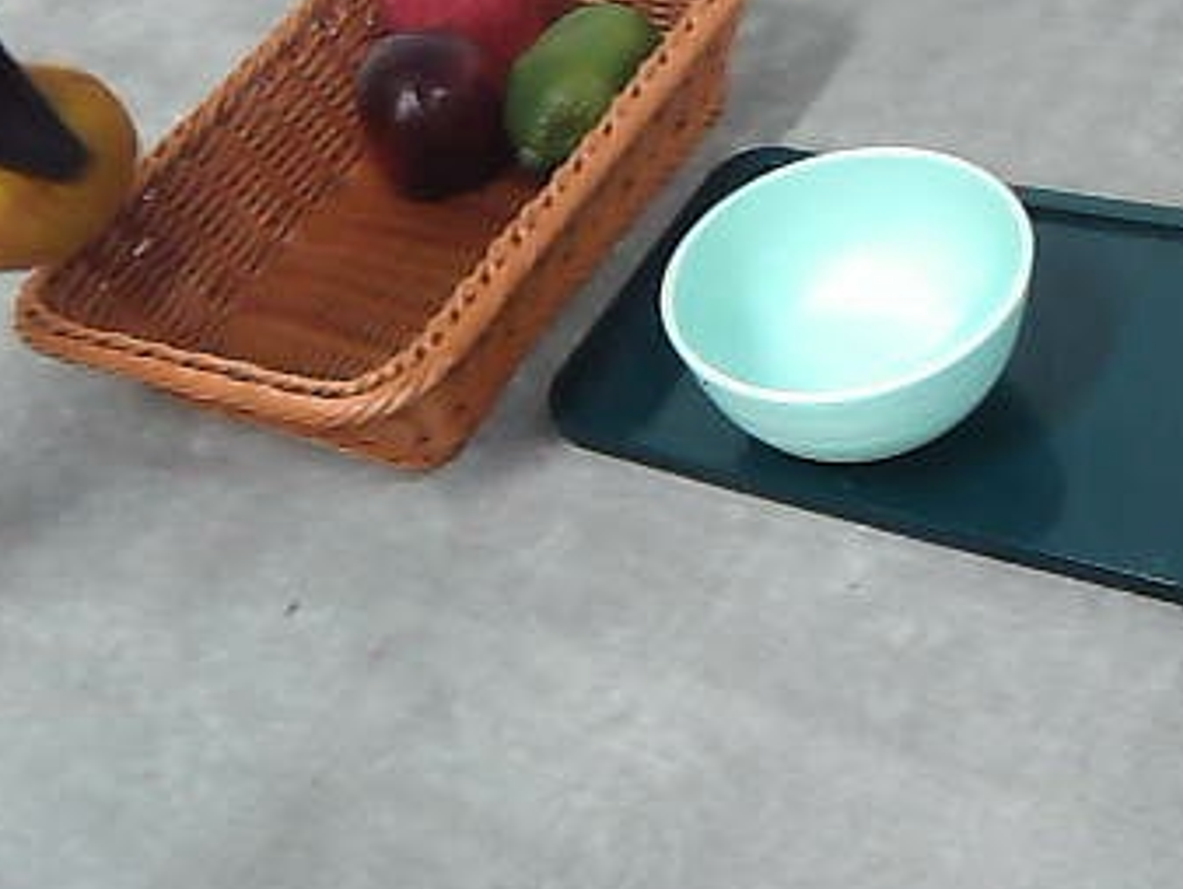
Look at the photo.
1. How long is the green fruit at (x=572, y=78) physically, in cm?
7.1 cm.
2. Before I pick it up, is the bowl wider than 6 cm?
Yes.
